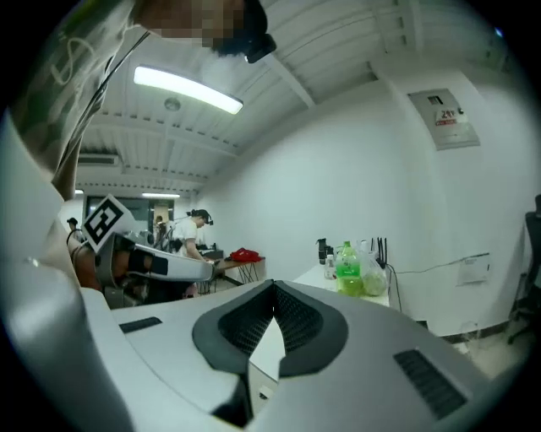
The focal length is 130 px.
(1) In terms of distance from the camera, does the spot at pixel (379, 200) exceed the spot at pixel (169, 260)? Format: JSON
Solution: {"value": true}
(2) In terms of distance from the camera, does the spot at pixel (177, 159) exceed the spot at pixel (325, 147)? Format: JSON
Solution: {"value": true}
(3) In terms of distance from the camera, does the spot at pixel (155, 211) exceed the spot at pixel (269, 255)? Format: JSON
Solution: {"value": true}
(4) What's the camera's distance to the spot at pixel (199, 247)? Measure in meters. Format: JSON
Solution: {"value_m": 3.21}
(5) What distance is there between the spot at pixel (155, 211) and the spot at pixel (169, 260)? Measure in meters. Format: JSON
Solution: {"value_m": 5.37}
